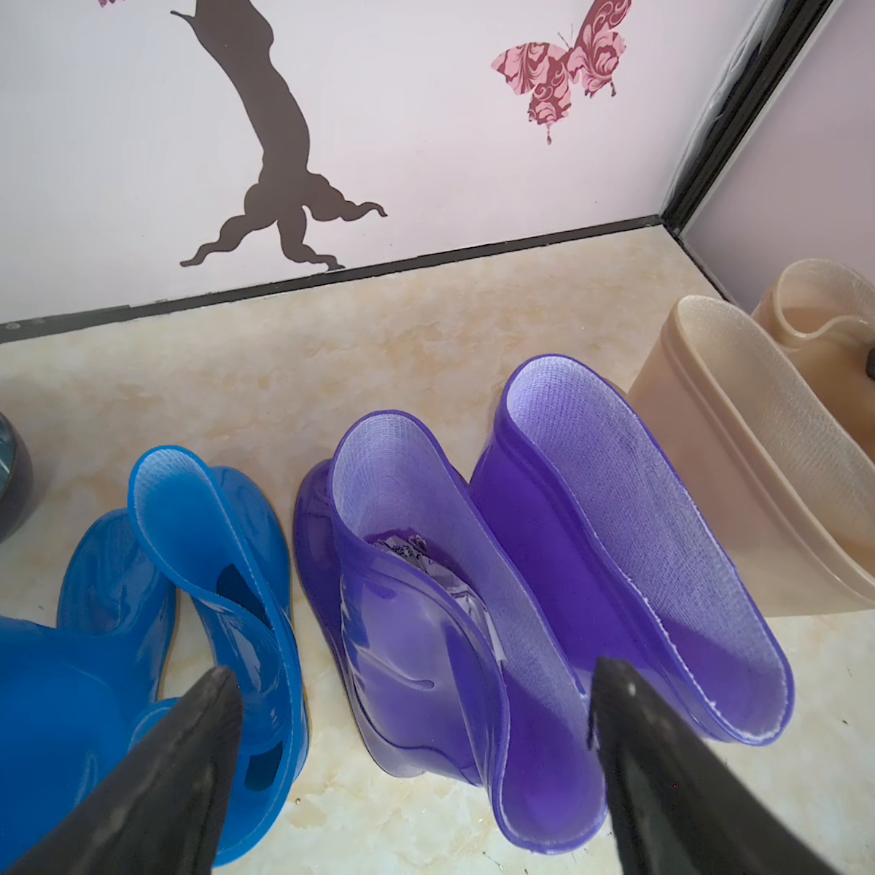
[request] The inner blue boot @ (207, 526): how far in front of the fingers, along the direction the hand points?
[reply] 0.087 m.
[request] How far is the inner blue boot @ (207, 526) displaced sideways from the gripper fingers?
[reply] 0.077 m left.
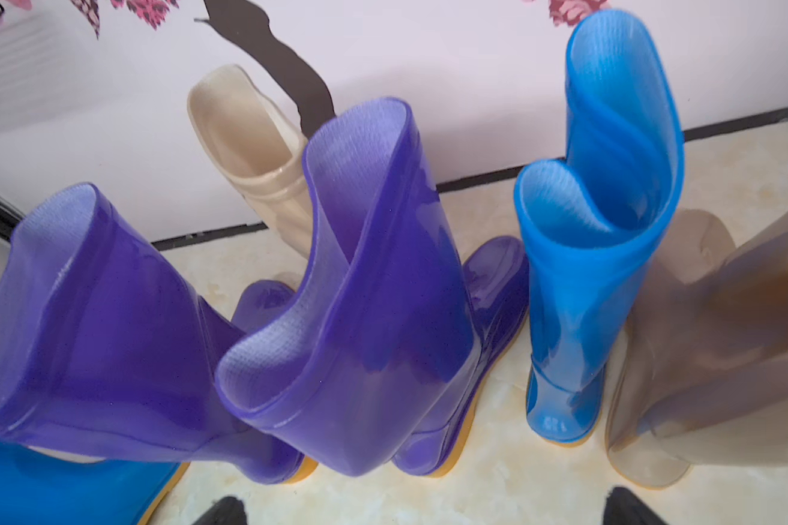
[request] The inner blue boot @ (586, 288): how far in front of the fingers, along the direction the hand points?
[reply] 0.061 m.
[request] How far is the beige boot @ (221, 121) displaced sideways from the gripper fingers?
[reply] 0.154 m left.
